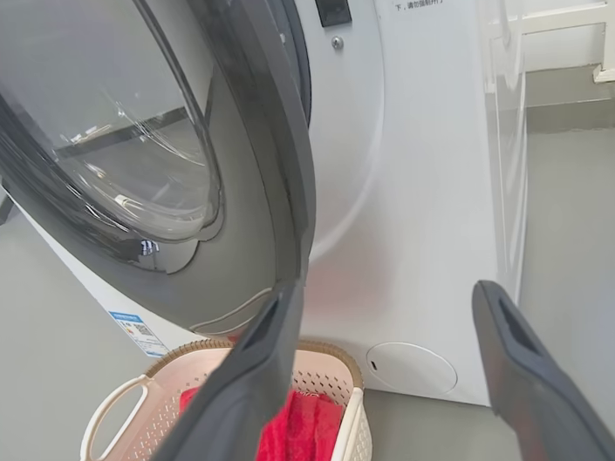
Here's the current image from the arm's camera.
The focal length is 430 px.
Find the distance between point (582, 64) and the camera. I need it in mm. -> 919 millimeters from the camera.
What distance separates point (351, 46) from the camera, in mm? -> 286 millimeters from the camera.
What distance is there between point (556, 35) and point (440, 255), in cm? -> Looks like 88.2 centimeters.
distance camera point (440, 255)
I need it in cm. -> 34.3 centimeters or so.
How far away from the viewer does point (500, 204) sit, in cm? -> The camera is 31.1 centimeters from point (500, 204).
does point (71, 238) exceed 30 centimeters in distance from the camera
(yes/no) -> yes
